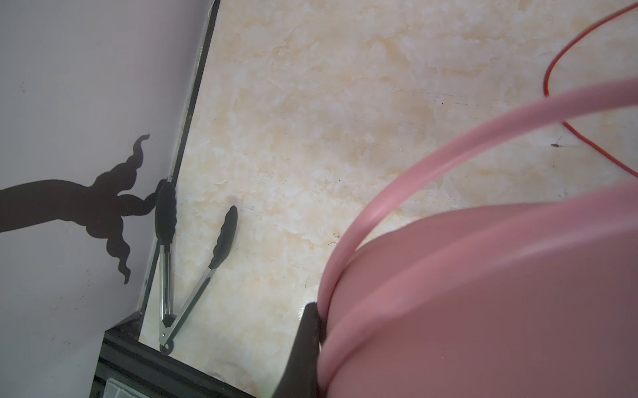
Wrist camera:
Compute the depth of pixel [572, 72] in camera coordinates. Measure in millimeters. Approximately 281 millimeters.
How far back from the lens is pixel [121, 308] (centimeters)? Approximately 40.6 centimeters.
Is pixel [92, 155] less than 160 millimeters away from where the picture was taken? Nope.
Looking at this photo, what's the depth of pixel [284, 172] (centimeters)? Approximately 34.7 centimeters.
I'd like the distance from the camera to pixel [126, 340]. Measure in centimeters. Approximately 38.2 centimeters.
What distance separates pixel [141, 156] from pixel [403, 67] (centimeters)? Approximately 45.3 centimeters.
